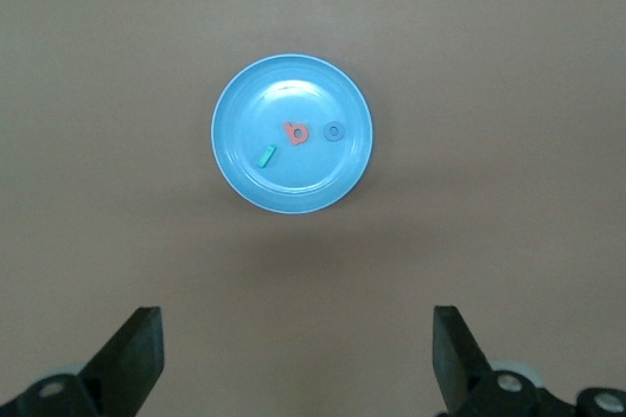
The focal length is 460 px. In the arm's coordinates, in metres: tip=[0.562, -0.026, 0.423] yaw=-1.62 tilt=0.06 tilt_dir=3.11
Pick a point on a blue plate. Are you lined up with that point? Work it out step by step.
Blue plate: at (292, 122)
Going straight down, the gripper lands at: (320, 141)
Error right in the image ≈ -0.034 m
Error up in the image ≈ 0.025 m
Image right, in the arm's axes = (cos(yaw), sin(yaw)) = (cos(-1.62), sin(-1.62)) = (-0.049, -0.999)
Image up, in the arm's axes = (-sin(yaw), cos(yaw)) = (0.999, -0.049)
Move = error right × image right + error up × image up = -0.034 × (-0.049, -0.999) + 0.025 × (0.999, -0.049) = (0.027, 0.033) m
Target = tip + move = (0.562, -0.026) + (0.027, 0.033) = (0.589, 0.007) m
Length of the move = √(0.027² + 0.033²) = 0.043 m
Lined up (within 0.02 m)? 0.043 ≥ 0.02, so no
